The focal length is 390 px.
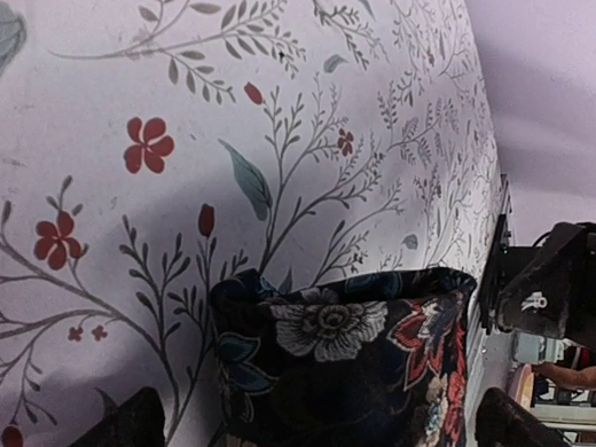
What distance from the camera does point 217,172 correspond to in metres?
0.120

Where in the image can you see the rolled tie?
(346, 381)

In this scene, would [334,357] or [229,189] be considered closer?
[334,357]

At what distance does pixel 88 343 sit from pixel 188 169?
0.185 feet

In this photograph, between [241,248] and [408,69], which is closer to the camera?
[241,248]

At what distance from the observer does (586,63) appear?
1.464ft

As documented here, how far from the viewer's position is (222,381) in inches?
3.94

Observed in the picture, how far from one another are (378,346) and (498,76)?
1.975 ft

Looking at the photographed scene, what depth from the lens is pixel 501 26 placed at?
49.4 centimetres

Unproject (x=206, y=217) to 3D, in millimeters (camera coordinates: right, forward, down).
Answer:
(-28, 117, -2)

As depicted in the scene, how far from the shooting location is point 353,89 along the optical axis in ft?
0.620

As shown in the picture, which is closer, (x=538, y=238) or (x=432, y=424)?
(x=432, y=424)

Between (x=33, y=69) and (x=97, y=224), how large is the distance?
41mm

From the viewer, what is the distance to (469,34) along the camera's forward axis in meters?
0.454

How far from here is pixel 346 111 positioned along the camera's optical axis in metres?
0.184

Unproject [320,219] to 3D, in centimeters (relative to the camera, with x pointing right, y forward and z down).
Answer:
(0.9, 16.4, -0.2)

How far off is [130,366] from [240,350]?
32 mm

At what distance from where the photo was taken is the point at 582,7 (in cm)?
40.8
